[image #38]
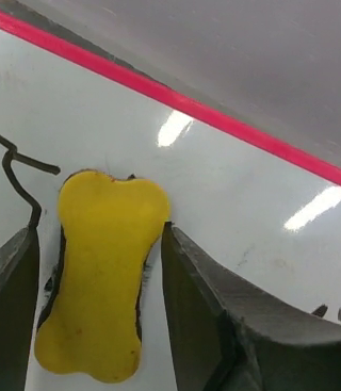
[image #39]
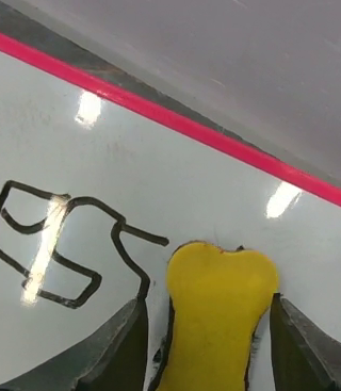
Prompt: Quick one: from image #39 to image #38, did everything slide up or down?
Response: up

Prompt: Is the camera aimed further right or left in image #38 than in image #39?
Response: right

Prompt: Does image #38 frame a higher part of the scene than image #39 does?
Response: no

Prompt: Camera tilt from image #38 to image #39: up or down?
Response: up

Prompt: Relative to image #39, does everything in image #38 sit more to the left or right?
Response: left

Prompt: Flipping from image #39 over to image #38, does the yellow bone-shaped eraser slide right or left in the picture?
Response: left

